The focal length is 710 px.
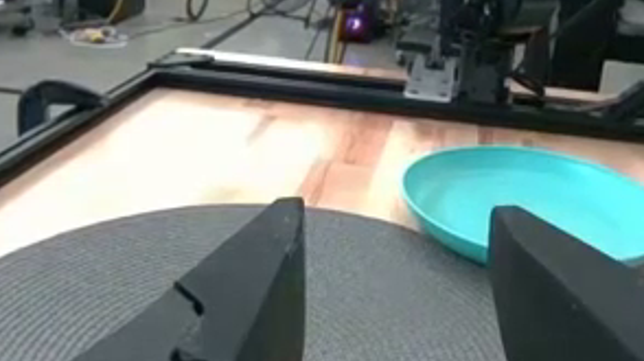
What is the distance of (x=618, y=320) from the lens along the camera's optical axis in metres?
0.072

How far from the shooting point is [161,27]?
3349 mm

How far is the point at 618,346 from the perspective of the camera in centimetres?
7.0

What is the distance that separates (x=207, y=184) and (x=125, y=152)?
9.1cm

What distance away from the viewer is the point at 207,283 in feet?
0.256

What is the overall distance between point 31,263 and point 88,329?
7.9 cm

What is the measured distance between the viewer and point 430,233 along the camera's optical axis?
1.611ft

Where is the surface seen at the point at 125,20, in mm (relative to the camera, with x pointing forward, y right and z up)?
(3542, -988, 810)

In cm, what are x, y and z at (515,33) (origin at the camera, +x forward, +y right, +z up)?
(69.3, 19.4, 14.7)

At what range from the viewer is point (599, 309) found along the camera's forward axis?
0.246 ft

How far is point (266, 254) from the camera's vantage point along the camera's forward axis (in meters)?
0.085

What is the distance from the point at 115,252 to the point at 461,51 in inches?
16.52

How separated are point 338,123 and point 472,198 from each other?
165 millimetres

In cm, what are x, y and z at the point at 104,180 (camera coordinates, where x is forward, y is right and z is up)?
(54.8, -16.6, 0.1)

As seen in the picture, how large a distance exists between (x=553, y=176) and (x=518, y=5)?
18.2 centimetres

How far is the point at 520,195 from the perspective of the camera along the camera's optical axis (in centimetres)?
55.4

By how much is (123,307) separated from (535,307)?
345 millimetres

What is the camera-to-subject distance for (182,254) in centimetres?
45.4
